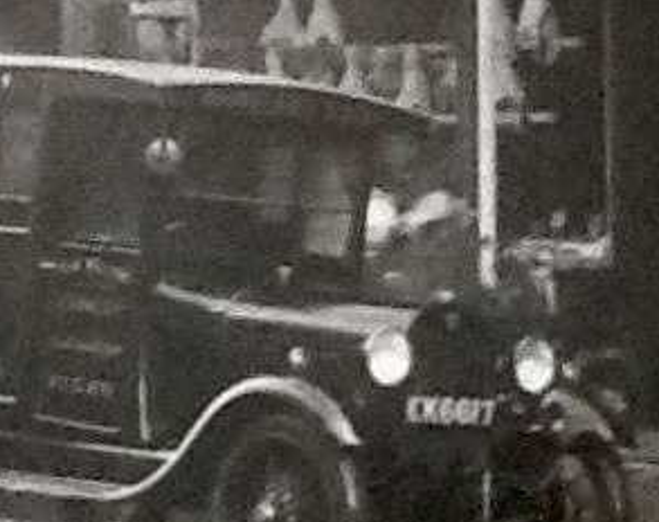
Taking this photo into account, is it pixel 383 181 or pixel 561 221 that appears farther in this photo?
pixel 561 221

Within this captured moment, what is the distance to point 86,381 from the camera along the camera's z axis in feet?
29.2

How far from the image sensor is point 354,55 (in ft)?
41.3

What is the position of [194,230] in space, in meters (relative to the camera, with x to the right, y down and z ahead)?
(-0.51, -0.12, 8.80)

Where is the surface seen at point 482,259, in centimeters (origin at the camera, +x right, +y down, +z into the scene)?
(82, -1, 1225)

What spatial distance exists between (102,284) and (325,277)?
0.87 meters

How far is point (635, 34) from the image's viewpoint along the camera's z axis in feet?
39.7

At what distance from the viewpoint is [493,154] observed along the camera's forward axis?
1236 cm

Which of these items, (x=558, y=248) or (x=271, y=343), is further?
(x=558, y=248)

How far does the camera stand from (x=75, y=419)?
8.97 m

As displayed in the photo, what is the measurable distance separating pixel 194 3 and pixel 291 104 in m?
4.07

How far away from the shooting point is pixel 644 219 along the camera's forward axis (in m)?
12.1

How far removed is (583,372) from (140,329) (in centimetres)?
340

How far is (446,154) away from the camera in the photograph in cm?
1218

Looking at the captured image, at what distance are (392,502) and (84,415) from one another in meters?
1.33

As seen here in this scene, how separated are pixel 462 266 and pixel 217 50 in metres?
1.92

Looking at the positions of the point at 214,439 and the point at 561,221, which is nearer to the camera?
the point at 214,439

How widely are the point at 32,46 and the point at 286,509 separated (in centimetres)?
634

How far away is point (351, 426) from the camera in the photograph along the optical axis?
8.22 metres

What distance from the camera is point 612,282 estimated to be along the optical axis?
12139mm

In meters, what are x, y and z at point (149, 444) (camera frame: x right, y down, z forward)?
(-0.67, 0.69, 8.74)
